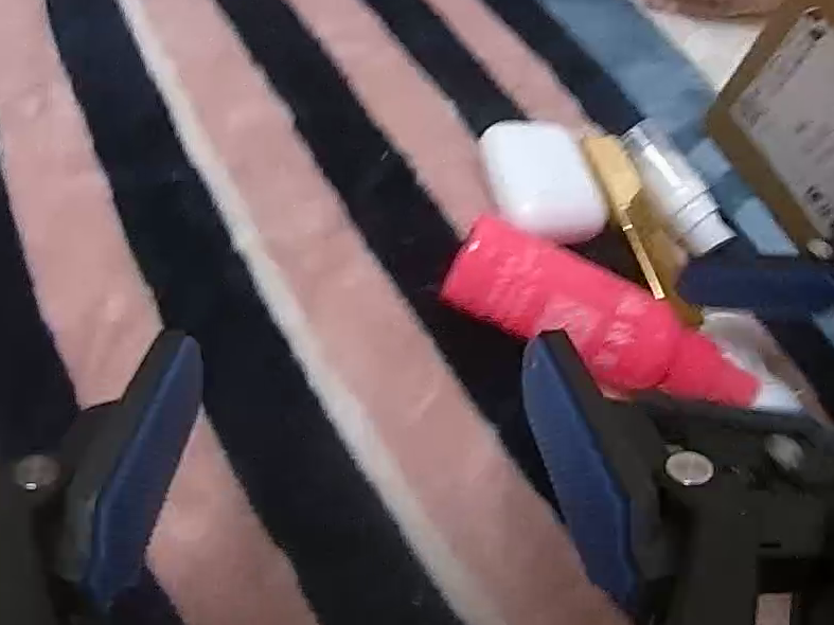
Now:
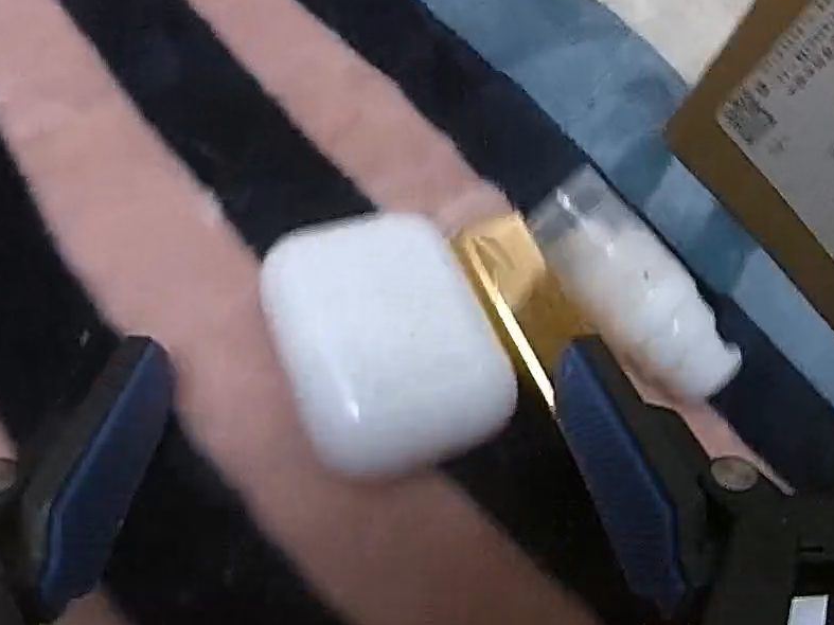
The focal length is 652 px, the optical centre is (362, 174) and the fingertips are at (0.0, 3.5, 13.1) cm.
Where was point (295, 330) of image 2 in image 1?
[505, 177]
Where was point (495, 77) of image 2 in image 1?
[605, 73]
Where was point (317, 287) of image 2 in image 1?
[516, 149]
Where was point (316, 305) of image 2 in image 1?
[516, 163]
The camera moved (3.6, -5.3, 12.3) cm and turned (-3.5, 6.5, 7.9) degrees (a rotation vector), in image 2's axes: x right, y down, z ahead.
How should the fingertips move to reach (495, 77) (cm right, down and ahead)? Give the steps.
Match in image 1: (605, 73)
Lens distortion: too large to triangulate
Depth by eye ≈ 18.8 cm
Right of the camera = (x − centre x) × depth / focal length = (495 − 362) × 18.8 / 652 = 3.8 cm
Down from the camera = (y − centre y) × depth / focal length = (77 − 174) × 18.8 / 652 = -2.8 cm
Offset = (right, down, depth) − fingertips = (3.8, -2.8, 18.8) − (0.0, 3.5, 13.1) = (3.8, -6.3, 5.7) cm
Would the fingertips close on that exact spot? no
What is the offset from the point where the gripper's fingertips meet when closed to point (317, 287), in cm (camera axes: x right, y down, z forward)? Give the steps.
Match in image 1: (516, 149)
Lens distortion: small
With the camera's turn undone = (516, 149) rotated by (3.5, -6.5, -7.9) degrees = (433, 94)
Parallax in y = 94 − 287 = -193 px
Pixels from centre = 94 − 174 = -80 px
Depth = (focal length × move down − pixels from centre × move ahead) / parallax = (652 × (-5.3) − (-80) × 12.3) / (-193) = (-3455.6 − (-984)) / (-193) = -2471.6 / (-193) = 12.8 cm
Right of the camera = (x − centre x) × depth / focal length = (317 − 362) × 12.8 / 652 = -0.9 cm
Down from the camera = (y − centre y) × depth / focal length = (287 − 174) × 12.8 / 652 = 2.2 cm
Offset = (right, down, depth) − fingertips = (-0.9, 2.2, 12.8) − (0.0, 3.5, 13.1) = (-0.9, -1.3, -0.3) cm
Would the fingertips close on that exact spot? maybe
